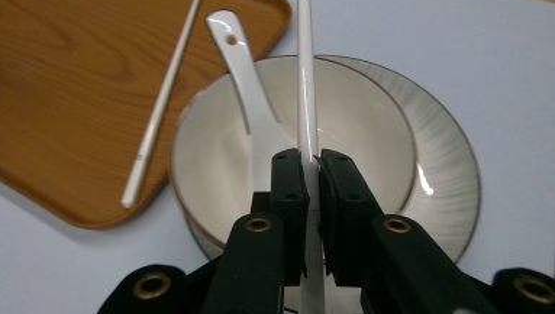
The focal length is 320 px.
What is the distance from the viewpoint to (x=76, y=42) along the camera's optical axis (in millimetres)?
293

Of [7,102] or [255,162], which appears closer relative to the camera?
[255,162]

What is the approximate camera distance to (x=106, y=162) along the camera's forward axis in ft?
0.741

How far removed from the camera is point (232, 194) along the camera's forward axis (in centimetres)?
17.2

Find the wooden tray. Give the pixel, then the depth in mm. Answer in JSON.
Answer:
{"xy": [55, 91], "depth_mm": 262}

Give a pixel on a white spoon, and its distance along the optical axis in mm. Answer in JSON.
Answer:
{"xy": [247, 83], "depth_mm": 170}

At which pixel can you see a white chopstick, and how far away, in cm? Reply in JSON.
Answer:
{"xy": [307, 83], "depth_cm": 13.2}

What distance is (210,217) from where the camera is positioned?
5.75 inches

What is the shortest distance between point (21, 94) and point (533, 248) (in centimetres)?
39.3

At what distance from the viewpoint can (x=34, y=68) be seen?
27.7 centimetres

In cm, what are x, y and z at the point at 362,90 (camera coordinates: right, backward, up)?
(4.6, -16.8, 3.6)

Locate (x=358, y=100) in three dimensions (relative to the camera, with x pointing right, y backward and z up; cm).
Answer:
(4.5, -17.3, 3.1)

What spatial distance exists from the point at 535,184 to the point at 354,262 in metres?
0.209

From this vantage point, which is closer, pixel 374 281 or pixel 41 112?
pixel 374 281

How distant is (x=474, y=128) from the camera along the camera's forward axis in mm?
240

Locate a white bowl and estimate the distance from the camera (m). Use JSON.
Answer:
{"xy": [352, 135], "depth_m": 0.184}

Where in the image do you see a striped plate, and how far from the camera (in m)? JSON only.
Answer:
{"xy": [447, 164], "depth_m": 0.195}

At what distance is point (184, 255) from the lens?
0.633 ft

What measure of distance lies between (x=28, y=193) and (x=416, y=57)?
0.318 metres

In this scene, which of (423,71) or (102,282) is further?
(423,71)

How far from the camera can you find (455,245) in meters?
0.164

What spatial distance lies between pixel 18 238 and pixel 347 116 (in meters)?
0.220
